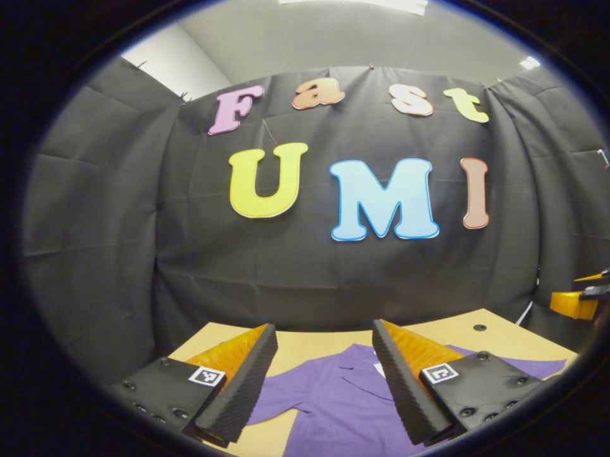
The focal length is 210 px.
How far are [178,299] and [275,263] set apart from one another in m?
0.637

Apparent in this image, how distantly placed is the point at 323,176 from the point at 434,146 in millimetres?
516

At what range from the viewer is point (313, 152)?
790 millimetres

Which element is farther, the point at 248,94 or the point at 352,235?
the point at 248,94

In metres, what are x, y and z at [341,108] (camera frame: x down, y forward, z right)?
(-0.656, 0.798, 0.159)

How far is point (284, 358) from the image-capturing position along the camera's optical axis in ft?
1.568

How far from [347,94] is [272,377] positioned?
1318mm

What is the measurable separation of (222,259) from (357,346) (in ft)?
2.104

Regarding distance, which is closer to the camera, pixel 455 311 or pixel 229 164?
pixel 455 311

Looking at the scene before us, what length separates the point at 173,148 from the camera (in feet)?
3.212

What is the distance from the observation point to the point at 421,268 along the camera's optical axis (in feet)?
2.094

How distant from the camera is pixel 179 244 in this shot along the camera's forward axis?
86.4 centimetres

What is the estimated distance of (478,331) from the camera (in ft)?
1.365

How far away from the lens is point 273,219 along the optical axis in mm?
762

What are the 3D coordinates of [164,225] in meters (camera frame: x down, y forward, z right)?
(-0.019, 0.898, -0.766)

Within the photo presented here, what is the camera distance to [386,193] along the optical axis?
0.673 metres

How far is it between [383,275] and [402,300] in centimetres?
14.5

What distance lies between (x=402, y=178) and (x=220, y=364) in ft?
2.540

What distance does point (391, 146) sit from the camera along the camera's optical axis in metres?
0.728

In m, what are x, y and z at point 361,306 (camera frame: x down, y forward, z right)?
(0.325, 0.667, 0.201)
